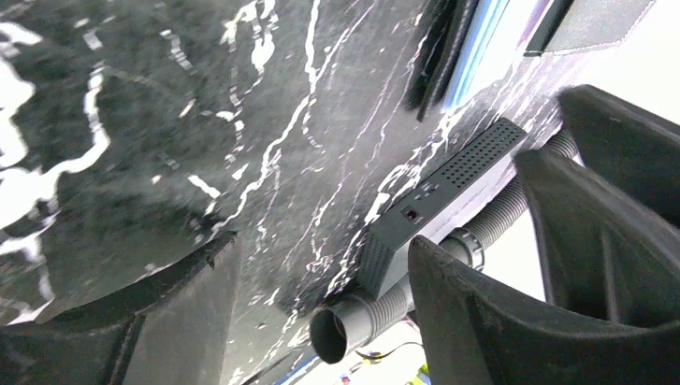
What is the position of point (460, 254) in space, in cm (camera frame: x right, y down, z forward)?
(15.4, 7.9, 52.1)

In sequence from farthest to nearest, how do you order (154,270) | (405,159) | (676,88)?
1. (676,88)
2. (405,159)
3. (154,270)

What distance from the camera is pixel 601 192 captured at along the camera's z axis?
0.132 m

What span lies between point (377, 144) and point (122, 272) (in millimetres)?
120

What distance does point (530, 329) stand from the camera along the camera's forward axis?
0.062 metres

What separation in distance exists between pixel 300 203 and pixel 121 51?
108 mm

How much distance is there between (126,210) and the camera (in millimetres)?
106

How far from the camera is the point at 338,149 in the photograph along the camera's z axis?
0.169m

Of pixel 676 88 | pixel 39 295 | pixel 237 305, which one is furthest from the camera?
pixel 676 88

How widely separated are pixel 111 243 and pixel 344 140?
0.309ft

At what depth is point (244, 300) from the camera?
0.675ft

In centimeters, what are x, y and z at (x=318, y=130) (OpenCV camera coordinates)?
(-0.8, -2.3, 14.8)

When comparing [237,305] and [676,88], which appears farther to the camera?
[676,88]

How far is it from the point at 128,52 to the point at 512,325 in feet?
0.284

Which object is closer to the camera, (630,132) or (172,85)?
(172,85)

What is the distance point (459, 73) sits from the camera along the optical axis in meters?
0.180

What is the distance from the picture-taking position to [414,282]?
0.452ft

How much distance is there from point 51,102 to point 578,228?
15.8cm

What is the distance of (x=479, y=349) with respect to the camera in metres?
0.080

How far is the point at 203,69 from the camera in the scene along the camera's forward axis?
0.307 feet

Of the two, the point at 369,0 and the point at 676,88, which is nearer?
the point at 369,0

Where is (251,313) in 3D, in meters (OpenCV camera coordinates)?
(-0.050, 0.068, 0.226)

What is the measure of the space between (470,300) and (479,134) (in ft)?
0.858
